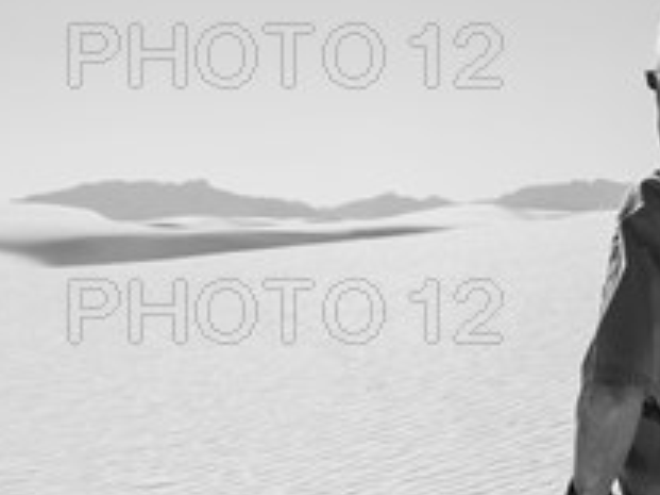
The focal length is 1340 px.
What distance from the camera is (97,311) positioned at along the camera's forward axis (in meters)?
26.5

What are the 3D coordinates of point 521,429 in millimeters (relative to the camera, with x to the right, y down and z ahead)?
(1879, 1763, 13264)

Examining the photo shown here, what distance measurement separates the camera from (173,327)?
2472 centimetres

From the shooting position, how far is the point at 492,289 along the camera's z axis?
24.4 meters

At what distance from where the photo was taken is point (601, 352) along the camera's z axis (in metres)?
2.13

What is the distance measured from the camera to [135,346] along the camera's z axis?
2232cm

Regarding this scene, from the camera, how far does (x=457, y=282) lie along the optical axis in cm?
2635

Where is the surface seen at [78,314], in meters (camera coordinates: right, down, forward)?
(-4.82, 1.25, 26.16)

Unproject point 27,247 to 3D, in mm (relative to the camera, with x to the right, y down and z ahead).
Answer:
(-12949, -62, 58160)

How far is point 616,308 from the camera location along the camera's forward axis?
2.14 metres

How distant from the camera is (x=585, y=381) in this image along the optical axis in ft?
7.11

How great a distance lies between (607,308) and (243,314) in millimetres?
23731

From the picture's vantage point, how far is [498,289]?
956 inches
